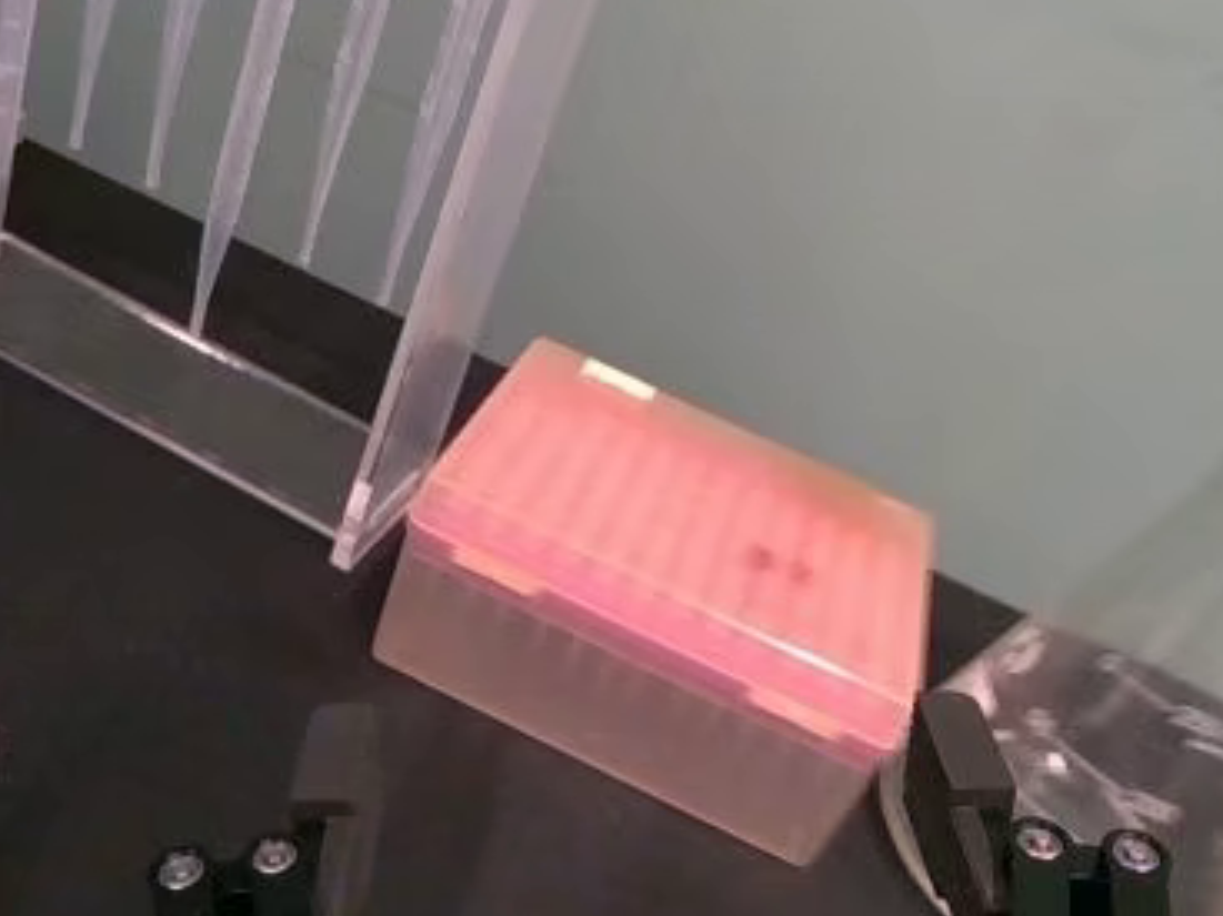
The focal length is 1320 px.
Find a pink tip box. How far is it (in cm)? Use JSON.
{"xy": [638, 581], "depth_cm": 27.8}
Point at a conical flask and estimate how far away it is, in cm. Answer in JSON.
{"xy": [1151, 704], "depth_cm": 26.8}
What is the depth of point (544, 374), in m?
0.331
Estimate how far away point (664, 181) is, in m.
0.715
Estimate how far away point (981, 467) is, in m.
0.728
